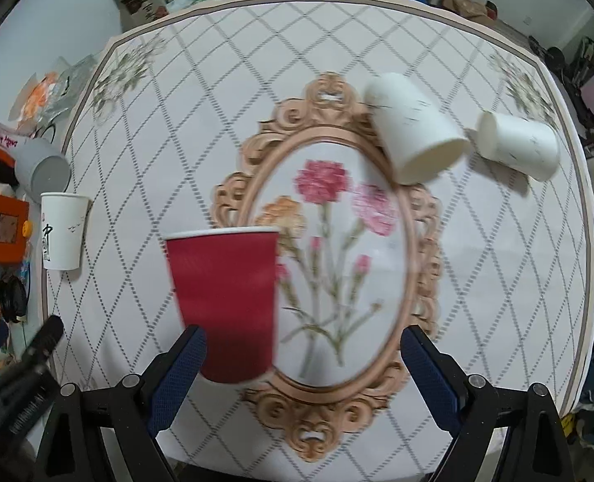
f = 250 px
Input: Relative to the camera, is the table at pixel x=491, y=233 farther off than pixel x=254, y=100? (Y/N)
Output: N.
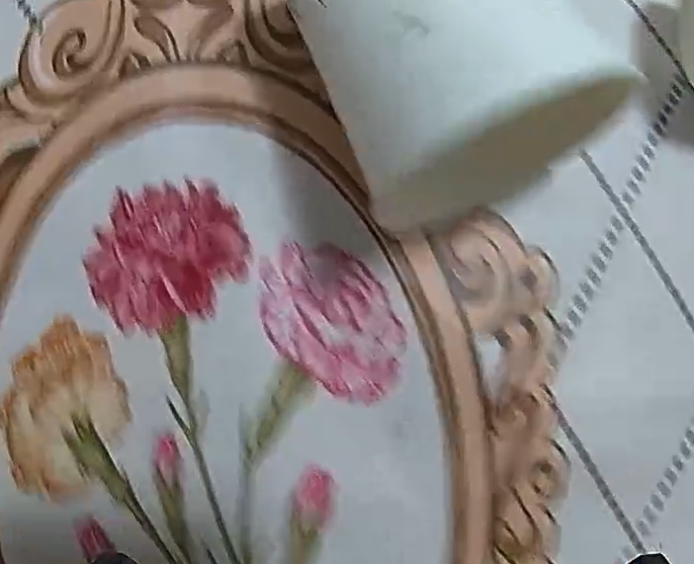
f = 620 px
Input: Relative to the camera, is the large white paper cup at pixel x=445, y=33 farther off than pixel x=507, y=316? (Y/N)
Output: N.
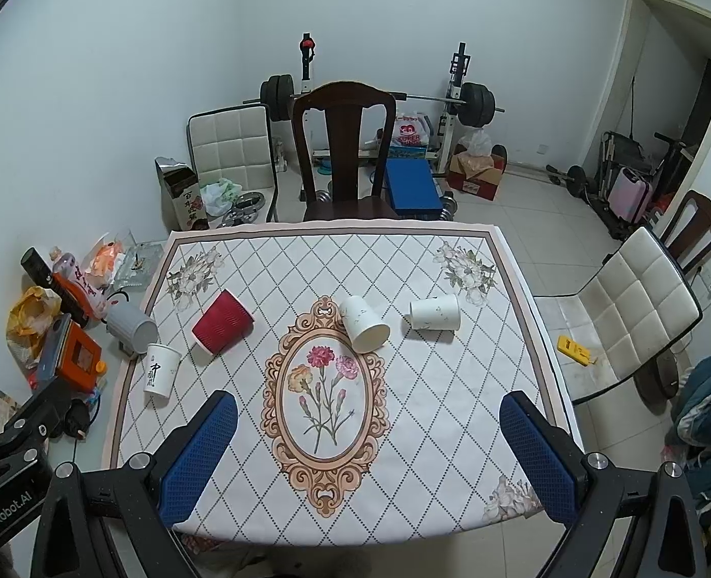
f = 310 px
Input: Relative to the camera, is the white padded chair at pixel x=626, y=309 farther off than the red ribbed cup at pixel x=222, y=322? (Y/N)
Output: Y.
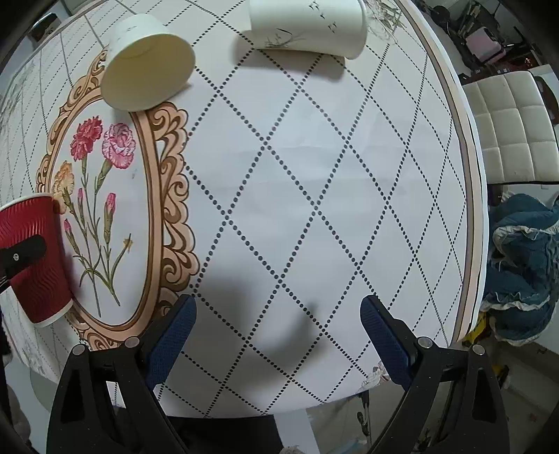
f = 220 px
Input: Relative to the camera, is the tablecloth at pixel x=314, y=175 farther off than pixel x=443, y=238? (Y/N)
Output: N.
